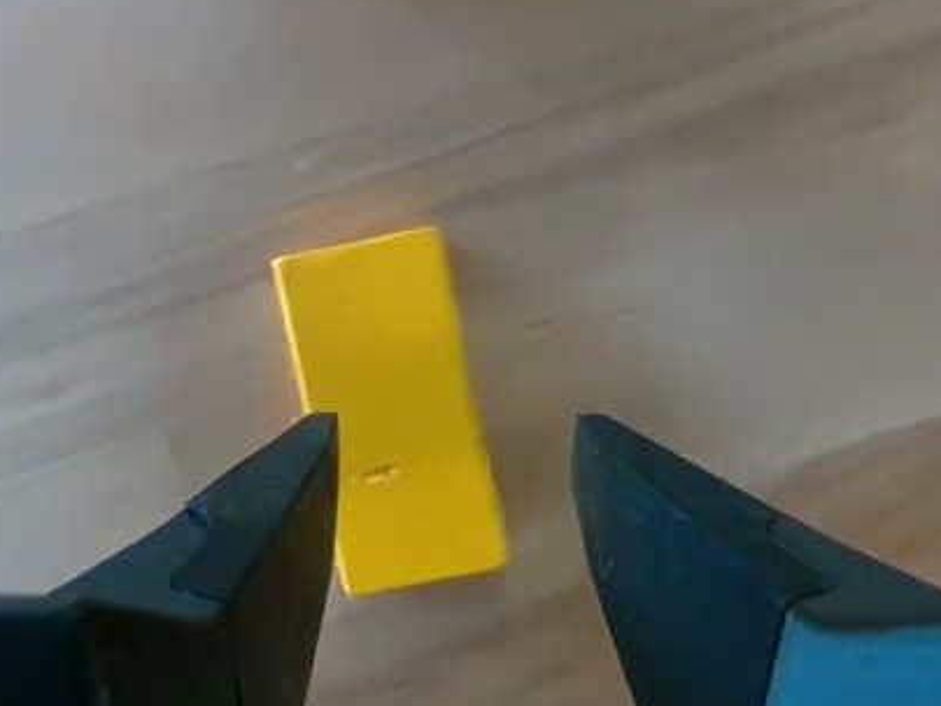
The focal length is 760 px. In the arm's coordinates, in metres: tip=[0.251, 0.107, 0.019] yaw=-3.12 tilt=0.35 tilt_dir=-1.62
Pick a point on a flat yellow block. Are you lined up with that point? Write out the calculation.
Flat yellow block: at (385, 408)
Going straight down, the gripper lands at: (455, 432)
Gap right in the image: about -0.012 m
Gap up in the image: about 0.004 m
Image right, in the arm's axes = (cos(yaw), sin(yaw)) = (cos(-3.12), sin(-3.12)) = (-1.000, -0.022)
Image up, in the arm's axes = (-sin(yaw), cos(yaw)) = (0.022, -1.000)
Move = gap right * image right + gap up * image up = -0.012 * (-1.000, -0.022) + 0.004 * (0.022, -1.000) = (0.012, -0.004) m
Target = tip + move = (0.251, 0.107) + (0.012, -0.004) = (0.263, 0.103) m
Distance to move = sqrt(0.012^2 + (-0.004)^2) = 0.013 m
Lined up (within 0.02 m)? 0.013 < 0.02, so yes
